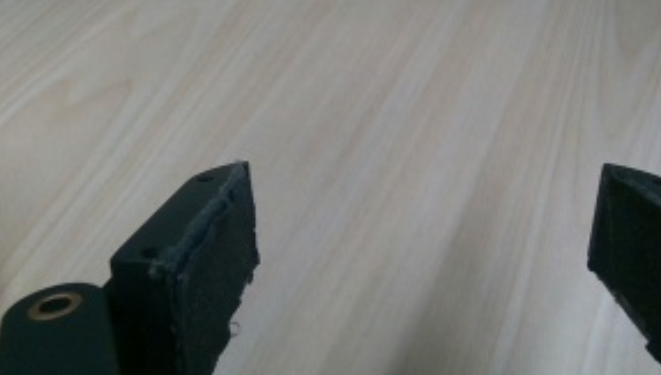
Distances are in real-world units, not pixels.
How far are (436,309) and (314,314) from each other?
0.04m

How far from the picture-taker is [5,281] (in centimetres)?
15.8

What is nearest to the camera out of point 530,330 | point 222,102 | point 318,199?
point 530,330

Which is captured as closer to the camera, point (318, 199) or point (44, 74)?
point (318, 199)

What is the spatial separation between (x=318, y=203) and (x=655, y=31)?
0.16 m

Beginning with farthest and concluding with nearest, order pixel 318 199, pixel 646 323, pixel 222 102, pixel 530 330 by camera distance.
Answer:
pixel 222 102
pixel 318 199
pixel 530 330
pixel 646 323

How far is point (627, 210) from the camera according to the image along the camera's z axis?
0.08 meters

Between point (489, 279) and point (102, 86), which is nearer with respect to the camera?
point (489, 279)

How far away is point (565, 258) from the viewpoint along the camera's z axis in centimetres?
15.0

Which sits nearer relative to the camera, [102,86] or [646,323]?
[646,323]

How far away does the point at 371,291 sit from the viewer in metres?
0.15

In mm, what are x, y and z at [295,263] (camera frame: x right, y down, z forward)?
(-10, 23, 155)

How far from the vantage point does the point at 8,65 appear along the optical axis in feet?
0.65

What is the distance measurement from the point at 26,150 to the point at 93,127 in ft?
0.07

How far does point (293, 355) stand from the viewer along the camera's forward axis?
143 mm

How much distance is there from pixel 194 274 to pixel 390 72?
13.7 cm

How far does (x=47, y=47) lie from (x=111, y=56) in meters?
0.03

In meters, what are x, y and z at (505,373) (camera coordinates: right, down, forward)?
(0.049, 0.052, 0.137)

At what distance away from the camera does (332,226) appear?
0.525ft

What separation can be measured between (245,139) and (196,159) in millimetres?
18

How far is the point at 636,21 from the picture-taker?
0.20 metres

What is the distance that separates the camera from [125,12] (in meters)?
0.21

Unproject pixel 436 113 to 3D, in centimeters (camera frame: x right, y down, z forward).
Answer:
(3.9, -2.7, 17.8)
